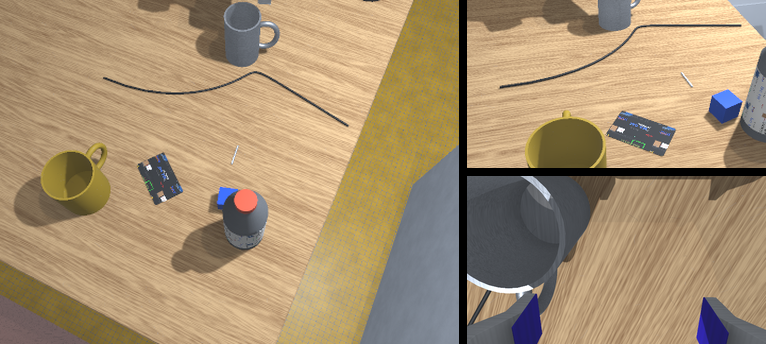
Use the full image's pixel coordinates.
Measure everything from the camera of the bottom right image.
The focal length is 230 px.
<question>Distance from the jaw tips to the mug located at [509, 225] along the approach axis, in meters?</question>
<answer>0.086</answer>
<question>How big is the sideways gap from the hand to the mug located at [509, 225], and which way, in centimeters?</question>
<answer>8.9 to the left</answer>
